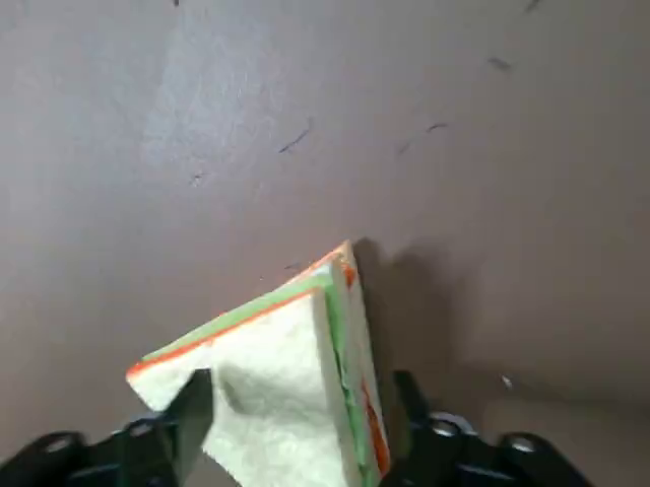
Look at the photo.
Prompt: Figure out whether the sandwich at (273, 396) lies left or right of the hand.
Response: left

